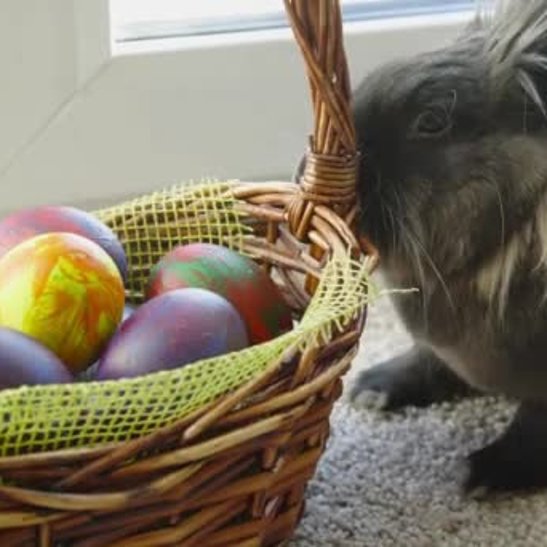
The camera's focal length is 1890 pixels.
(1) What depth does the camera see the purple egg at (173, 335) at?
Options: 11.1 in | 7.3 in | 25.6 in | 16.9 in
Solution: 25.6 in
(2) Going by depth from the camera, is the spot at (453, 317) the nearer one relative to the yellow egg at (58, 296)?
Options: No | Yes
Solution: No
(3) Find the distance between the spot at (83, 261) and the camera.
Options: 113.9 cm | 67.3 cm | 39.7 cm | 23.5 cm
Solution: 67.3 cm
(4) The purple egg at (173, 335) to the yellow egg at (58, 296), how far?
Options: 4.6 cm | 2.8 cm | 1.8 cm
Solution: 4.6 cm
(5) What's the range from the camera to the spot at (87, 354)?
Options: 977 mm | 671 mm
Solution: 671 mm
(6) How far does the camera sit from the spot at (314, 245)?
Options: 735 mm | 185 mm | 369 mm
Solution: 735 mm
